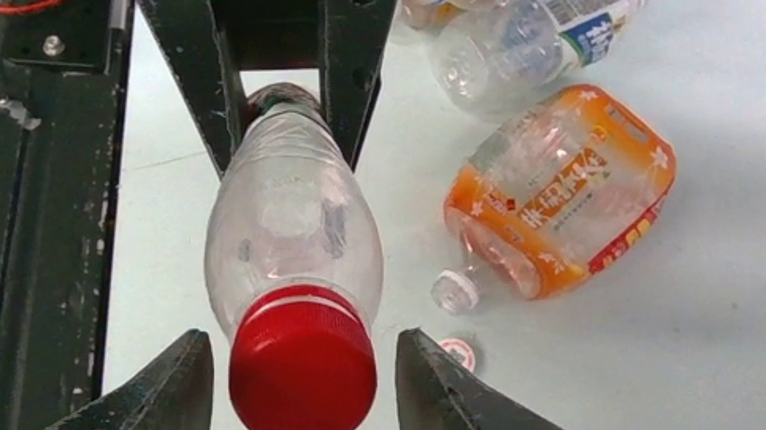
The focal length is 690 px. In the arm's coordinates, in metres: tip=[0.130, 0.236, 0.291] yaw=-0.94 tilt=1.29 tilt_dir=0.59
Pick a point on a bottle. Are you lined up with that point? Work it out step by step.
Bottle: at (292, 235)
Going straight down, the gripper lands at: (302, 343)
Error right in the picture: about -0.003 m
Error up in the picture: about 0.025 m
Picture right, in the arm's axes = (cos(yaw), sin(yaw)) = (cos(-0.94), sin(-0.94)) = (0.590, -0.808)
Picture up, in the arm's axes = (-sin(yaw), cos(yaw)) = (0.808, 0.590)
Move = error right * picture right + error up * picture up = -0.003 * (0.590, -0.808) + 0.025 * (0.808, 0.590) = (0.018, 0.017) m
Target = tip + move = (0.130, 0.236) + (0.018, 0.017) = (0.148, 0.253) m
Length of the move = sqrt(0.018^2 + 0.017^2) = 0.025 m
Lined up (within 0.02 m)? 0.025 >= 0.02, so no
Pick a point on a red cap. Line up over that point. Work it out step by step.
Red cap: at (302, 354)
Going straight down, the gripper lands at: (302, 343)
Error right in the picture: about -0.003 m
Error up in the picture: about -0.007 m
Picture right, in the arm's axes = (cos(yaw), sin(yaw)) = (cos(-0.94), sin(-0.94)) = (0.590, -0.808)
Picture up, in the arm's axes = (-sin(yaw), cos(yaw)) = (0.808, 0.590)
Move = error right * picture right + error up * picture up = -0.003 * (0.590, -0.808) + (-0.007) * (0.808, 0.590) = (-0.007, -0.002) m
Target = tip + move = (0.130, 0.236) + (-0.007, -0.002) = (0.123, 0.234) m
Length of the move = sqrt((-0.007)^2 + (-0.002)^2) = 0.007 m
Lined up to begin with (within 0.02 m)? 0.007 < 0.02, so yes
